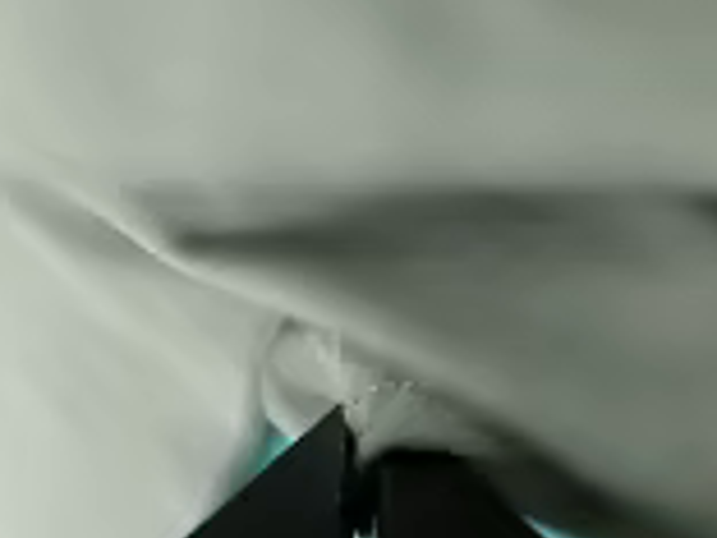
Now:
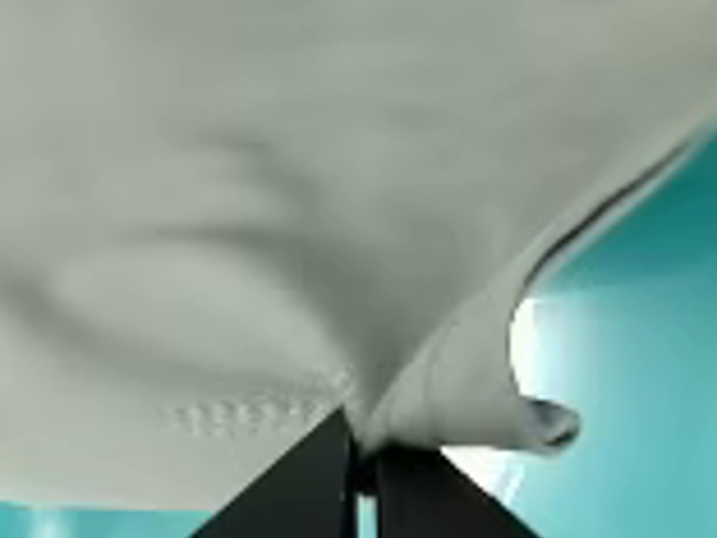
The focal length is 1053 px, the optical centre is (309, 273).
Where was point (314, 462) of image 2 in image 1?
on the gripper
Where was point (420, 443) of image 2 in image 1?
on the gripper
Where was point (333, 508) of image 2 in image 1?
on the gripper
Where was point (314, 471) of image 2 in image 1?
on the gripper
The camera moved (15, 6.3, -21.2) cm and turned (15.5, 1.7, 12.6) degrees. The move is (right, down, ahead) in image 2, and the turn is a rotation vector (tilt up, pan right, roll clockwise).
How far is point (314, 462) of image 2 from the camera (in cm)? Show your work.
Match in image 1: it moves with the camera, so can't triangulate
Estimated depth ≈ 14.2 cm
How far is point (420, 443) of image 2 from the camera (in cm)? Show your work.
Match in image 1: it moves with the camera, so can't triangulate
Estimated depth ≈ 15.0 cm
